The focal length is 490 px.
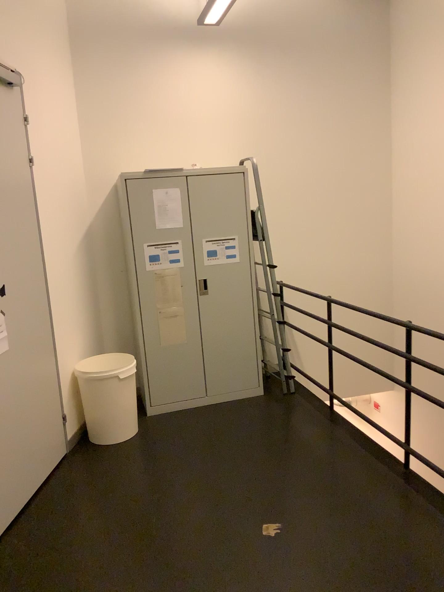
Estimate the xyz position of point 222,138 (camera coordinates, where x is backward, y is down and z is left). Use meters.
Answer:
(-4.32, -1.33, -0.01)

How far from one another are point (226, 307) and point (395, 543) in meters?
2.15

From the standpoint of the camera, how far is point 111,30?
156 inches

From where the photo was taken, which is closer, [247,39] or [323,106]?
[247,39]

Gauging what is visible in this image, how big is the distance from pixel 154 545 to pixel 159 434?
48.0 inches

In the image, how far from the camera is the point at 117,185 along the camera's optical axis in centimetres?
389

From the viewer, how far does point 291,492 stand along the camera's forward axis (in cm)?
272

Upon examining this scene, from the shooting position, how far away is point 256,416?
12.4 feet

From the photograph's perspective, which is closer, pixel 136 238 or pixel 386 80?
pixel 136 238

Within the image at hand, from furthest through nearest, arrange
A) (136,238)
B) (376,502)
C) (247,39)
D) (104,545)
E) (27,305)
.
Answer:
(247,39), (136,238), (27,305), (376,502), (104,545)

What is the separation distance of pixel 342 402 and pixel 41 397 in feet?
6.79

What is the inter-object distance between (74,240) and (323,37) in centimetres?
288

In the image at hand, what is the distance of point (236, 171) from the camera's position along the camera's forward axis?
3.86 m

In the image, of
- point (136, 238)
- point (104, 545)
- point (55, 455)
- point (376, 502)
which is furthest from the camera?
point (136, 238)

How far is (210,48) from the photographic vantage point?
13.7 feet

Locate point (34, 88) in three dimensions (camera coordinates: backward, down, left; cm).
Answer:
(-316, -130, 120)

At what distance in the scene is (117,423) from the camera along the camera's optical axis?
3518 millimetres

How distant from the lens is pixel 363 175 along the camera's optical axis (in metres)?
4.72

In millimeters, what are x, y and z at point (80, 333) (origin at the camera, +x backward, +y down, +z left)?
(-3830, 339, 1092)

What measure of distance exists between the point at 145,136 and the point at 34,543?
10.1 ft

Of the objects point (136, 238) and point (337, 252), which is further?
point (337, 252)

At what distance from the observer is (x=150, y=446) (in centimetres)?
340

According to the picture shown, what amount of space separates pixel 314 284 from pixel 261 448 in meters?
2.00
